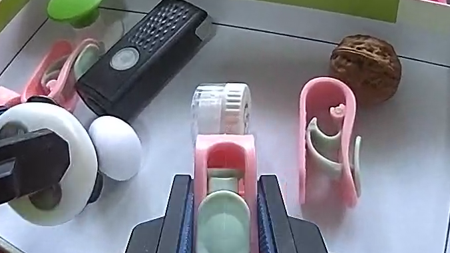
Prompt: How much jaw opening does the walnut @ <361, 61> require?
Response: 3.0 centimeters

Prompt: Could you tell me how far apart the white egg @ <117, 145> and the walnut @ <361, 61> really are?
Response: 9.9 centimeters

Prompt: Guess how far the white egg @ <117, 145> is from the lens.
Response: 14.9 centimeters

